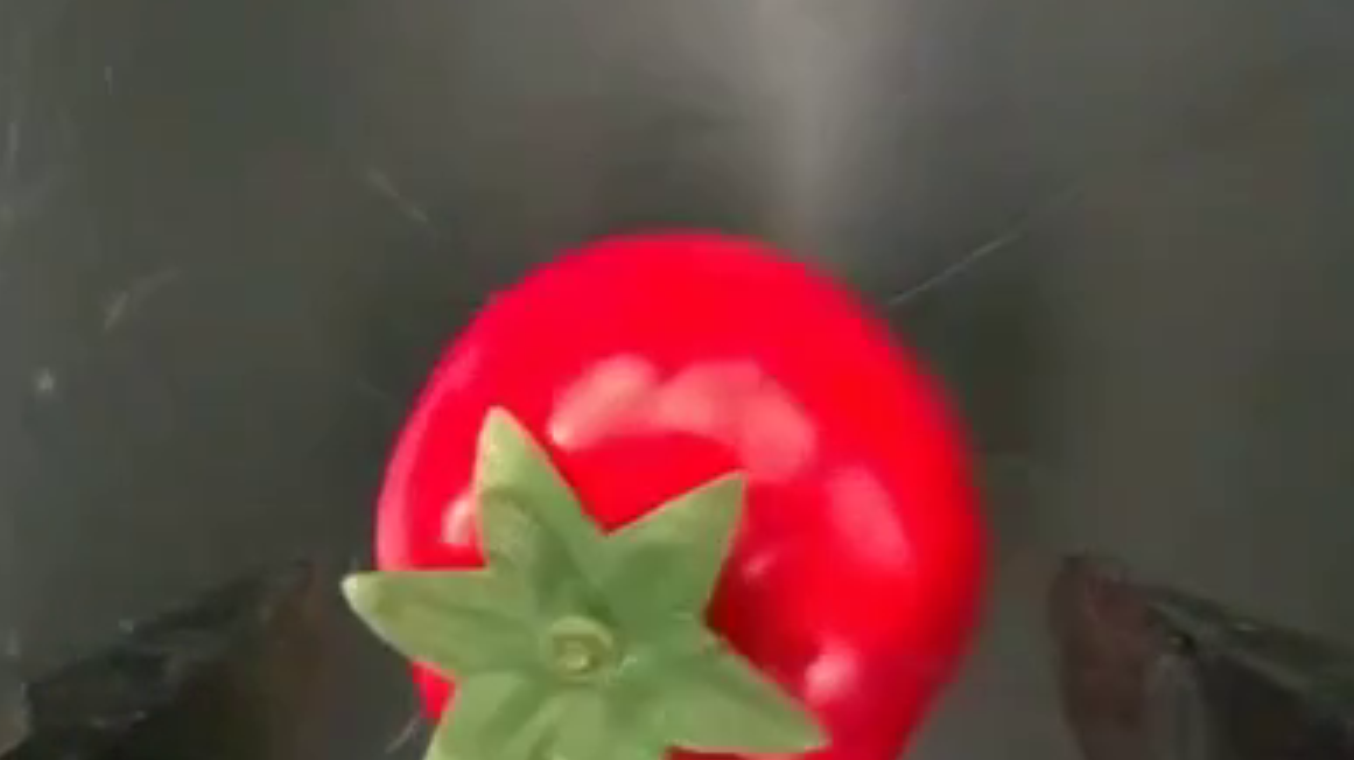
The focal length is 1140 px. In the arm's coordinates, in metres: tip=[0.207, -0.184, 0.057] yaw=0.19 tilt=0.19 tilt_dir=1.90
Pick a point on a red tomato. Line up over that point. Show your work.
Red tomato: pixel (680, 544)
Spot straight below the gripper: (695, 596)
Gap right in the picture ≈ -0.002 m
Gap up in the picture ≈ 0.007 m
Picture right, in the arm's axes = (cos(yaw), sin(yaw)) = (cos(0.19), sin(0.19)) = (0.982, 0.189)
Picture up, in the arm's axes = (-sin(yaw), cos(yaw)) = (-0.189, 0.982)
Move = gap right × picture right + gap up × picture up = -0.002 × (0.982, 0.189) + 0.007 × (-0.189, 0.982) = (-0.003, 0.006) m
New position = tip + move = (0.207, -0.184) + (-0.003, 0.006) = (0.204, -0.178) m
Length of the move = √((-0.003)² + 0.006²) = 0.007 m
Lined up before the move (within 0.02 m)? 0.007 < 0.02, so yes
